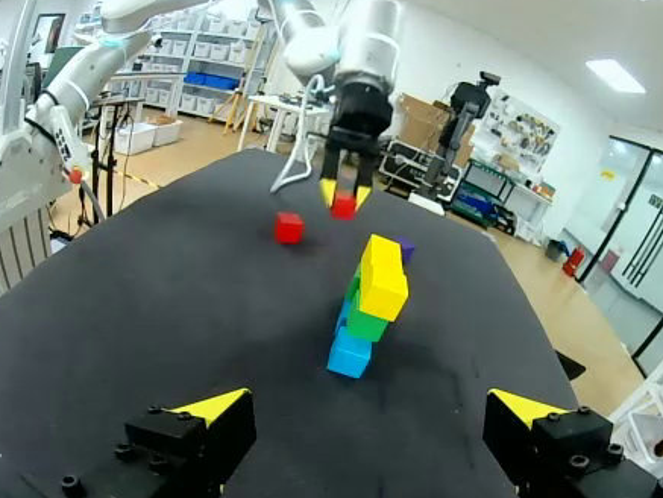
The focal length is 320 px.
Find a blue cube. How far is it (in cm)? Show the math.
Pixel: (349, 354)
Edges: (344, 374), (355, 337)
Apparent size = √((355 - 344)² + (374 - 337)²) = 39 px
Actual size ≈ 3.4 cm
Distance from the camera = focal length · actual size / apparent size = 320 · 3.4 / 39 = 27.9 cm
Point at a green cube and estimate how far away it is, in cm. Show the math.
Pixel: (366, 327)
Edges: (351, 310), (380, 339)
Apparent size = √((380 - 351)² + (339 - 310)²) = 41 px
Actual size ≈ 3.6 cm
Distance from the camera = focal length · actual size / apparent size = 320 · 3.6 / 41 = 28.1 cm
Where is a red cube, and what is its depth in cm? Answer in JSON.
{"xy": [289, 225], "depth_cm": 40.7}
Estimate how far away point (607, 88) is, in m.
2.91
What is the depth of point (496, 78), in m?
2.15
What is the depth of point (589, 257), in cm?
394.6
